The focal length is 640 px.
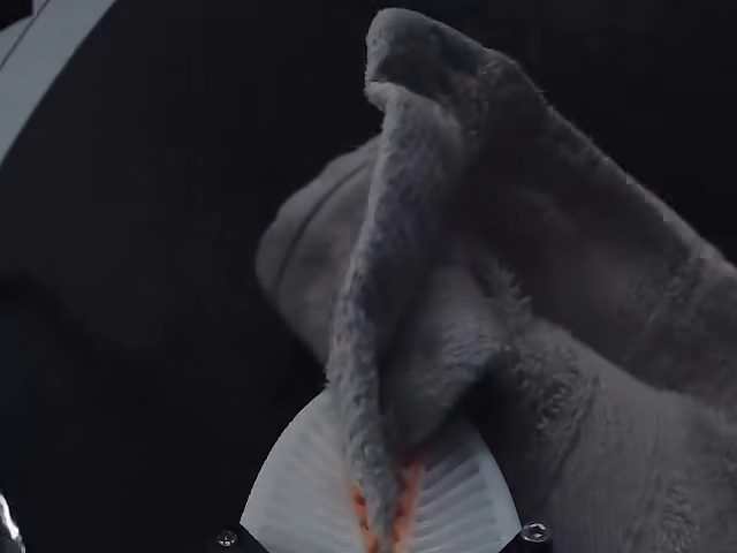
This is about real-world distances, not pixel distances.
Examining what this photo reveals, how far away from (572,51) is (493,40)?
0.111 ft

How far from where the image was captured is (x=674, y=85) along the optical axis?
0.617 ft

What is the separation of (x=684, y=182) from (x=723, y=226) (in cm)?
2.0

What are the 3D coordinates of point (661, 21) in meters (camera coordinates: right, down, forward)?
(0.108, -0.103, 0.197)

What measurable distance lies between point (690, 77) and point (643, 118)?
27mm

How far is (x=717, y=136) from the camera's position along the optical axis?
0.175 metres

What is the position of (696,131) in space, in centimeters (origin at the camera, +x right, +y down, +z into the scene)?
(10.6, -5.3, 17.9)

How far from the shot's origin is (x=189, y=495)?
0.744 ft

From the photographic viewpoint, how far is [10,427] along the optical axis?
1.005ft

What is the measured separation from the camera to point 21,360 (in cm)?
32.0

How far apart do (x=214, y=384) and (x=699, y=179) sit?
19.1 centimetres

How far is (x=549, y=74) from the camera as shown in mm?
213

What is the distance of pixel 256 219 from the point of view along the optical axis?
10.11 inches

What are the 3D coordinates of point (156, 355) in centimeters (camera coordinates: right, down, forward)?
(-9.6, 2.8, 26.0)

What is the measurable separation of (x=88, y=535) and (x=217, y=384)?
0.359 feet

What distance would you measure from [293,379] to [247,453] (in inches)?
1.30

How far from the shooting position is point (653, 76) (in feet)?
0.633

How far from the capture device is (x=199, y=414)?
23.8 cm
